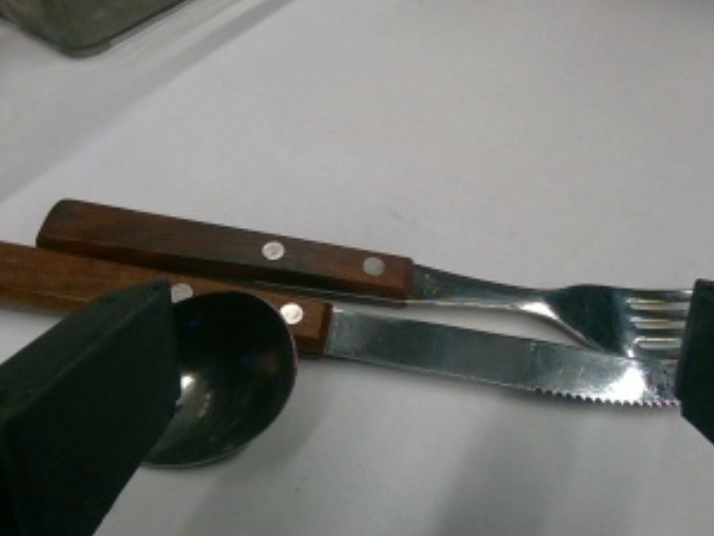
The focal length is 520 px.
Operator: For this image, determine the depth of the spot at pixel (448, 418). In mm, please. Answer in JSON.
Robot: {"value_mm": 124}
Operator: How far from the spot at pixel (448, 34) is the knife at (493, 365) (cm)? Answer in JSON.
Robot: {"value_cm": 16.0}
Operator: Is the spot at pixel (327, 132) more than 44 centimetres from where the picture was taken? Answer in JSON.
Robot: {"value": false}
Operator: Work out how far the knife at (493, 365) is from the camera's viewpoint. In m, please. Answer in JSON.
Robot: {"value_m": 0.129}
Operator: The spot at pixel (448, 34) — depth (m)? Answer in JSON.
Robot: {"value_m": 0.225}
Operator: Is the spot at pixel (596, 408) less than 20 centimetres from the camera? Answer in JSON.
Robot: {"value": true}
